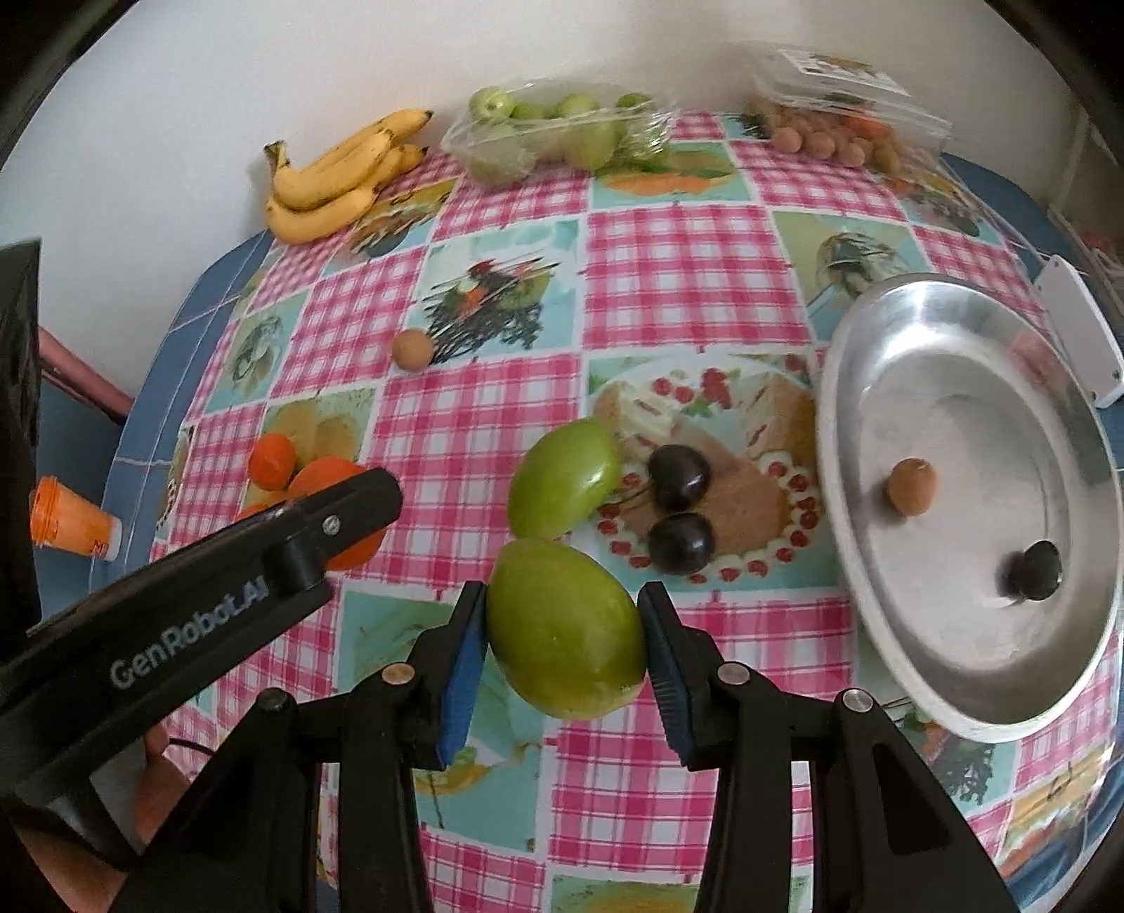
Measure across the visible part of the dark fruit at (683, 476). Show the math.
True size ≈ 2.4 cm
Opposite edges: (652, 482), (710, 471)
Size in the image = √((710 − 652)² + (482 − 471)²) = 59 px
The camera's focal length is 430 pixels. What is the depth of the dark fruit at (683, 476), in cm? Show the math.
Depth = focal length × true size / size in the image = 430 × 2.4 / 59 = 17.5 cm
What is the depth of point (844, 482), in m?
0.146
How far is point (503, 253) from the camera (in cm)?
26.0
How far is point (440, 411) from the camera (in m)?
0.226
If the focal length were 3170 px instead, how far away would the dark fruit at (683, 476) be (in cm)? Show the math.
Depth = focal length × true size / size in the image = 3170 × 2.4 / 59 = 128.9 cm
